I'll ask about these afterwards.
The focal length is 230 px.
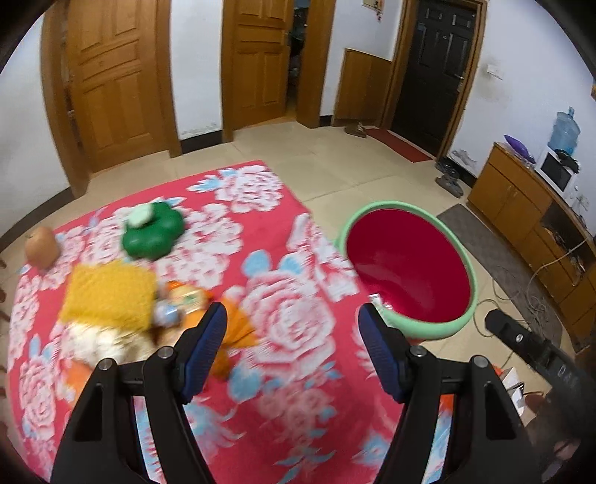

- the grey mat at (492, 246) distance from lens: 1.1 m
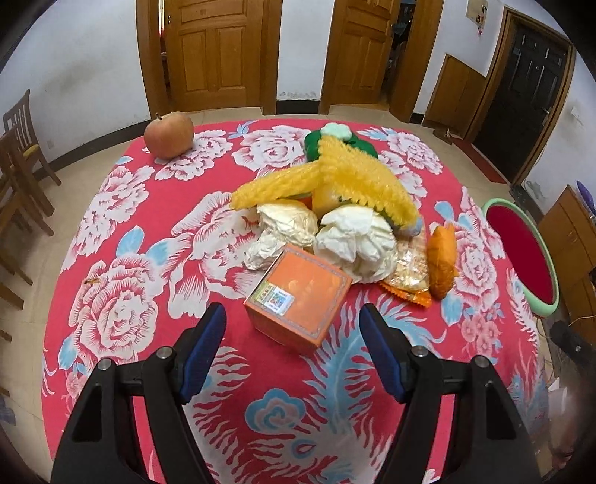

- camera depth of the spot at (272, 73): 1.3 m
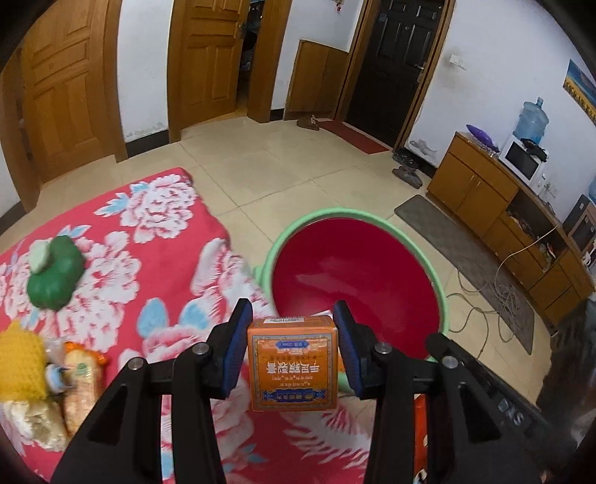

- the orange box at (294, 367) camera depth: 0.1 m
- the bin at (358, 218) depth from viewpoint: 0.3 m
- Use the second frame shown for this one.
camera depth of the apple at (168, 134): 0.2 m
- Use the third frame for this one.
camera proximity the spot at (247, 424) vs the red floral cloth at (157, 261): the spot at (247, 424)
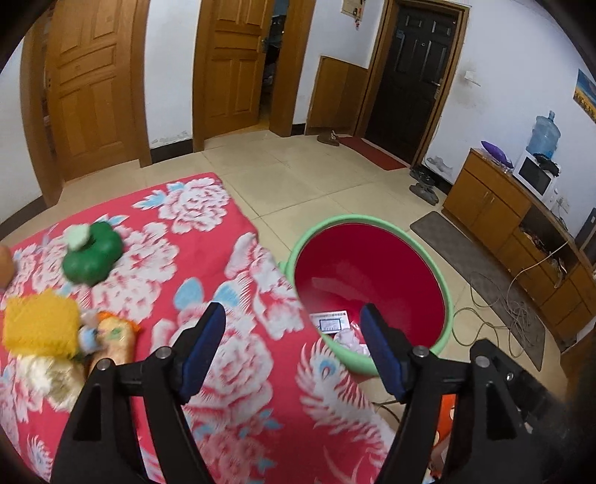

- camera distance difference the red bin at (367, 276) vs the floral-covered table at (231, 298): 0.2 m
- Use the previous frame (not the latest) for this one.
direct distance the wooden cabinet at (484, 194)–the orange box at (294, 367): 1.7 m
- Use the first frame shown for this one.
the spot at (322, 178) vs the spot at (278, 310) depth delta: 1.2 m
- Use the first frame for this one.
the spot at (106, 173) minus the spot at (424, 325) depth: 1.1 m
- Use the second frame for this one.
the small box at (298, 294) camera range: 0.1 m
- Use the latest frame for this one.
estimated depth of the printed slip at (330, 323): 0.5 m
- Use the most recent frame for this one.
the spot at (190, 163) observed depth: 1.5 m
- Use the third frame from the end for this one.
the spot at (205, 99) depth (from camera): 1.5 m
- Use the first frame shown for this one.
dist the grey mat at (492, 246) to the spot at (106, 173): 3.0 m
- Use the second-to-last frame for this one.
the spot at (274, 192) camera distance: 1.2 m
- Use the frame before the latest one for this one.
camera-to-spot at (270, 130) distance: 1.8 m
